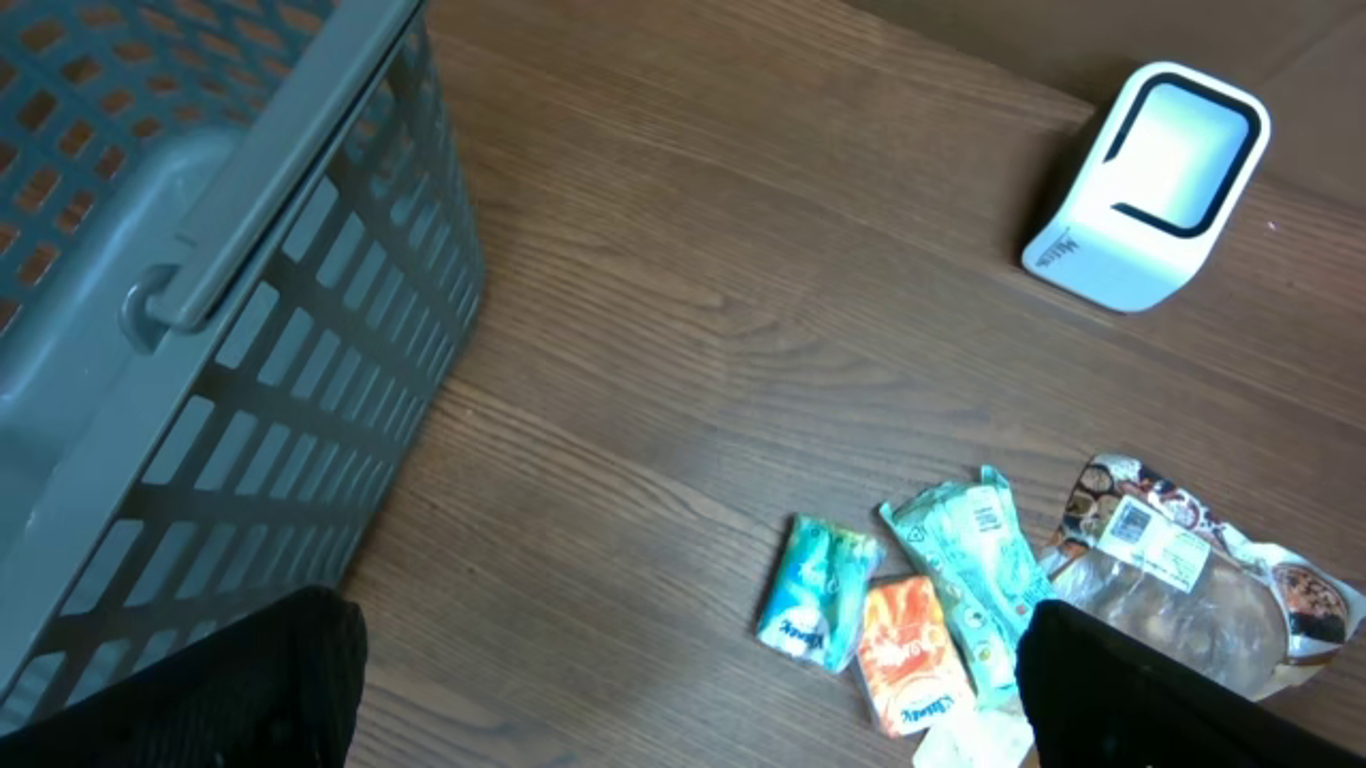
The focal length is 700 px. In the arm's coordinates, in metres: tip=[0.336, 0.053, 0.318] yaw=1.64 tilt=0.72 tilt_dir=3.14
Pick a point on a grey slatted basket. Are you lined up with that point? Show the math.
Grey slatted basket: at (244, 265)
Spot straight below the gripper: (645, 585)
Gap right in the picture: about -0.100 m
Gap up in the picture: about 0.076 m
Picture right, in the arm's axes = (cos(yaw), sin(yaw)) = (cos(1.64), sin(1.64)) = (-0.069, 0.998)
Picture up, in the arm's axes = (-sin(yaw), cos(yaw)) = (-0.998, -0.069)
Move = gap right * picture right + gap up * picture up = -0.100 * (-0.069, 0.998) + 0.076 * (-0.998, -0.069) = (-0.069, -0.105) m
New position = tip + move = (0.336, 0.053) + (-0.069, -0.105) = (0.267, -0.052) m
Length of the move = sqrt((-0.069)^2 + (-0.105)^2) = 0.126 m
Lined up (within 0.02 m)? 0.126 >= 0.02, so no
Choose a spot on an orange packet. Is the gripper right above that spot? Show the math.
Orange packet: at (912, 670)
Spot straight below the gripper: (645, 585)
Gap right in the picture: about 0.145 m
Gap up in the picture: about -0.043 m
Picture right, in the arm's axes = (cos(yaw), sin(yaw)) = (cos(1.64), sin(1.64)) = (-0.069, 0.998)
Picture up, in the arm's axes = (-sin(yaw), cos(yaw)) = (-0.998, -0.069)
Move = gap right * picture right + gap up * picture up = 0.145 * (-0.069, 0.998) + (-0.043) * (-0.998, -0.069) = (0.033, 0.148) m
New position = tip + move = (0.336, 0.053) + (0.033, 0.148) = (0.369, 0.201) m
Length of the move = sqrt(0.033^2 + 0.148^2) = 0.152 m
Lined up (within 0.02 m)? 0.152 >= 0.02, so no
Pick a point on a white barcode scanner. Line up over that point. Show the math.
White barcode scanner: at (1121, 246)
Spot straight below the gripper: (645, 585)
Gap right in the picture: about 0.278 m
Gap up in the picture: about 0.198 m
Picture right, in the arm's axes = (cos(yaw), sin(yaw)) = (cos(1.64), sin(1.64)) = (-0.069, 0.998)
Picture up, in the arm's axes = (-sin(yaw), cos(yaw)) = (-0.998, -0.069)
Move = gap right * picture right + gap up * picture up = 0.278 * (-0.069, 0.998) + 0.198 * (-0.998, -0.069) = (-0.217, 0.264) m
New position = tip + move = (0.336, 0.053) + (-0.217, 0.264) = (0.119, 0.317) m
Length of the move = sqrt((-0.217)^2 + 0.264^2) = 0.342 m
Lined up to begin with (within 0.02 m)? 0.342 >= 0.02, so no
